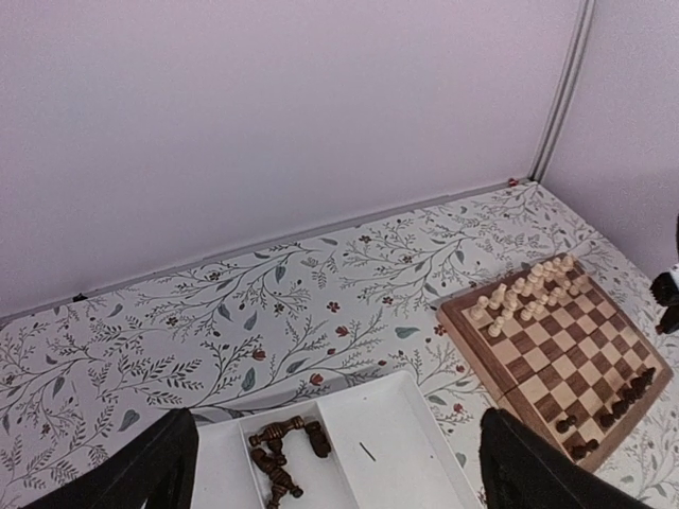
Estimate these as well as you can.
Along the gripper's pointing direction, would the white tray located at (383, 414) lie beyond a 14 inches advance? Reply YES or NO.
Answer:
NO.
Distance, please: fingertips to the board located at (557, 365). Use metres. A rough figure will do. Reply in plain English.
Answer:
From the fingertips, the distance to the board located at (557, 365) comes to 0.41 metres.
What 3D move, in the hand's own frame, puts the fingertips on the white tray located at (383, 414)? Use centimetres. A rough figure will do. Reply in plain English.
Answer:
In the end effector's own frame, reaching the white tray located at (383, 414) takes a move of 5 centimetres right, 23 centimetres down and 19 centimetres forward.
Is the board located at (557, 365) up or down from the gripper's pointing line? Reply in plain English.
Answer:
To aim directly at the board located at (557, 365), the end effector must shift, in its own frame, down.
